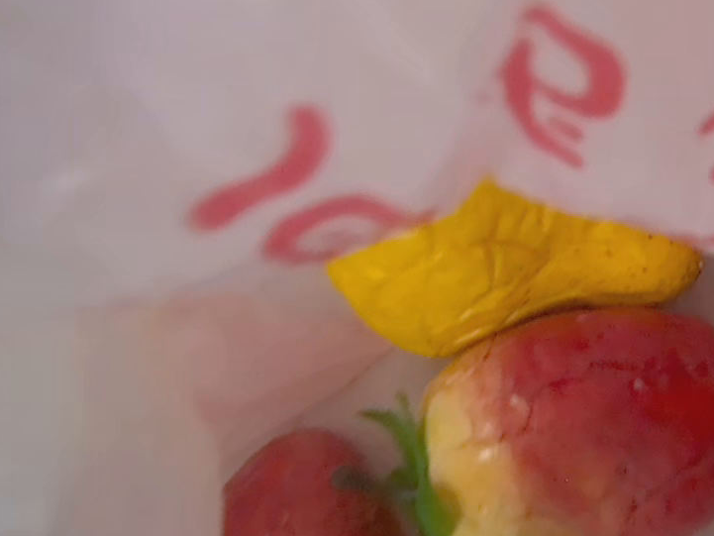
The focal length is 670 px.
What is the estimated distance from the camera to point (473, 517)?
0.368 ft

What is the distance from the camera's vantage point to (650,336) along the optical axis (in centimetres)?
11.2

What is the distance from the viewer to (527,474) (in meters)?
0.109

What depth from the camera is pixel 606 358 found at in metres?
0.110

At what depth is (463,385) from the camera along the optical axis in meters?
0.117

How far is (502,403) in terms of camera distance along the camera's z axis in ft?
0.368

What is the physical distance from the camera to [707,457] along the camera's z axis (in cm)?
10.8

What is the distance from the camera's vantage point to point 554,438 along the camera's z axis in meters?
0.108
